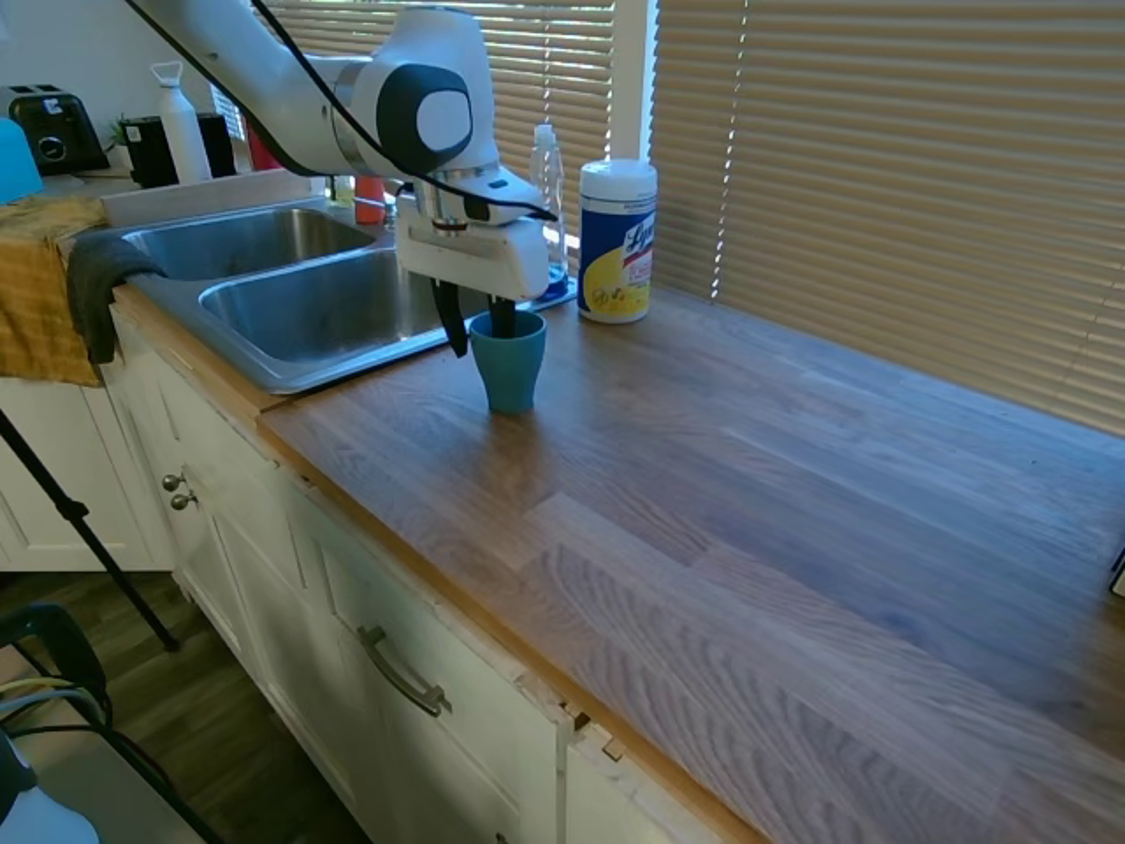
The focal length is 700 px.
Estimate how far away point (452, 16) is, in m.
0.584
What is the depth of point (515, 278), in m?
0.671
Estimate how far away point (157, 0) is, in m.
0.438
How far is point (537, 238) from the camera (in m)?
0.662
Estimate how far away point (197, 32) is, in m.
0.495
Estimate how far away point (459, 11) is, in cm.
59.0
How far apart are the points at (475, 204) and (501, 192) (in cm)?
2.7
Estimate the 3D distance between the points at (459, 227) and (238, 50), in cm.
23.1
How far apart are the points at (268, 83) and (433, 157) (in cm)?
14.5
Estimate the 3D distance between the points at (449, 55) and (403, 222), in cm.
20.2
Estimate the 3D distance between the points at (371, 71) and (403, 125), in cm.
4.7
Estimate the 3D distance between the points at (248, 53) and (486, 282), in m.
0.274
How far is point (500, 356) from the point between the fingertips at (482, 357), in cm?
4.7
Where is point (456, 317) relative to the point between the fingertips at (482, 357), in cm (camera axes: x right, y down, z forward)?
-3.0, -4.6, -0.2
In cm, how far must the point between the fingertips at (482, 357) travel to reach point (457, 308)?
6.2
